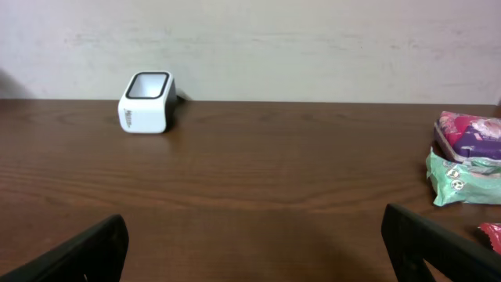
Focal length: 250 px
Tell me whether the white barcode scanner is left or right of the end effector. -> Left
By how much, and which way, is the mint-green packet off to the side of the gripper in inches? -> 11 inches right
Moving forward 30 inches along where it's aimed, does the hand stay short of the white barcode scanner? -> Nope
